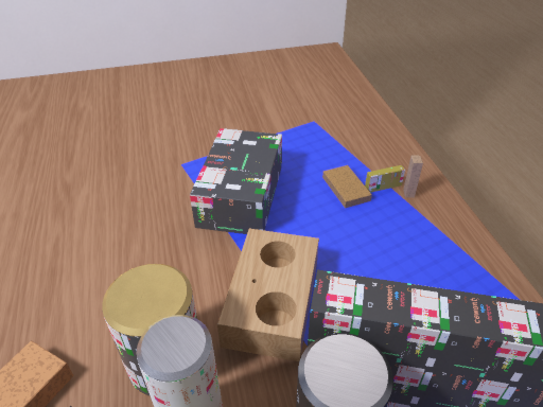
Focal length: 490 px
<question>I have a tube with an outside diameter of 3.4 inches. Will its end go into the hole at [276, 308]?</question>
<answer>no</answer>
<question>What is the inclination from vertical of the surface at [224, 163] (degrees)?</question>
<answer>90°</answer>
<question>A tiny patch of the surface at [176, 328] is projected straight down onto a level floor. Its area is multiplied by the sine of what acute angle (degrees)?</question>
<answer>90°</answer>
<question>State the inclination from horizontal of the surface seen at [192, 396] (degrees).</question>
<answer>90°</answer>
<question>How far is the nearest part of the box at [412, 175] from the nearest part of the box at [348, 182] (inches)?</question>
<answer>1.9 inches</answer>
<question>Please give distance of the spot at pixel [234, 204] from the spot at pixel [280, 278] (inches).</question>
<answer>4.6 inches</answer>
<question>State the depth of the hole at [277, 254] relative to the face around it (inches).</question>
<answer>1.1 inches</answer>
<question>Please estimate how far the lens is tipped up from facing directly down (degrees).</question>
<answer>48°</answer>
